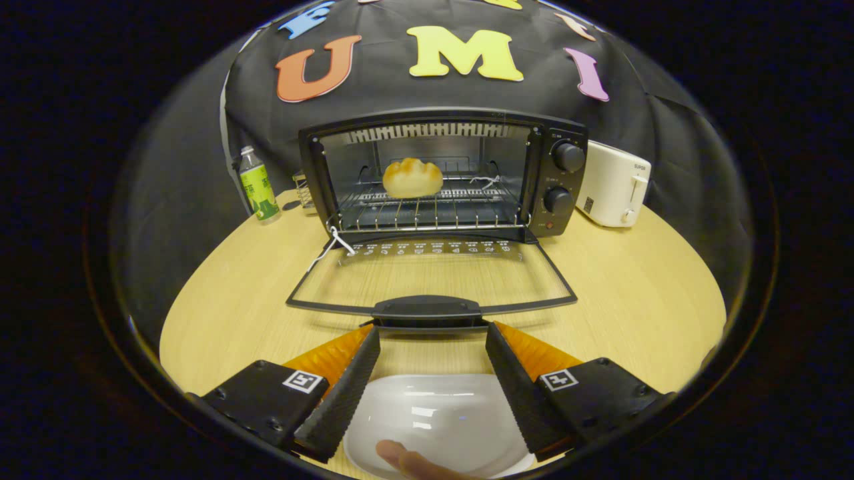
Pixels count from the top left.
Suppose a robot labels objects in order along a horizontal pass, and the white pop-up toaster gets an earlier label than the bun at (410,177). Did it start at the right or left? right
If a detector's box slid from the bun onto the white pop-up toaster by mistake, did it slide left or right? right
